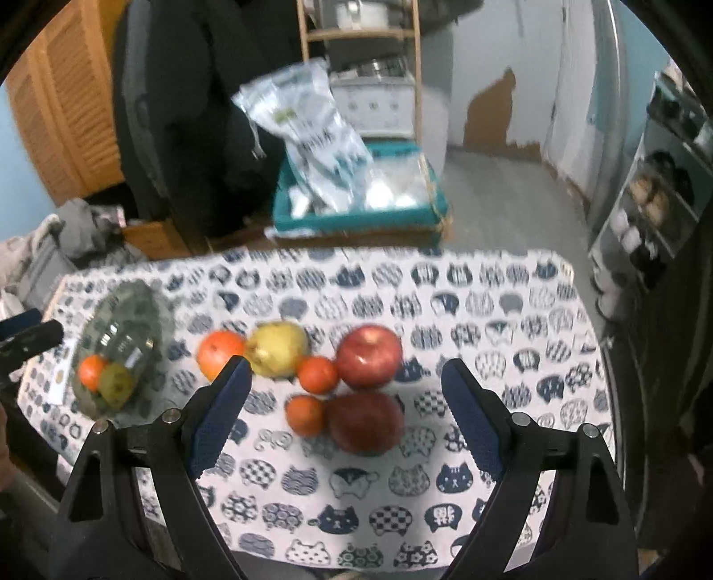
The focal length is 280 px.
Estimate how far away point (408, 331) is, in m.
0.342
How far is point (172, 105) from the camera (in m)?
0.401
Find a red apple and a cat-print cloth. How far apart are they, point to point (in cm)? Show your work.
Red apple: pixel (370, 353), depth ≈ 26.7 cm
Cat-print cloth: pixel (283, 496), depth ≈ 22.1 cm
Offset across the image ≈ 17.5 cm
Depth offset = 26.7 - 22.1 = 4.6 cm
Distance = √(offset across the image² + depth offset²) = √(17.5² + 4.6²) = 18.1 cm
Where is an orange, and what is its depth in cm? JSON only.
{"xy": [317, 375], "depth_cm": 28.1}
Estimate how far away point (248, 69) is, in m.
0.434
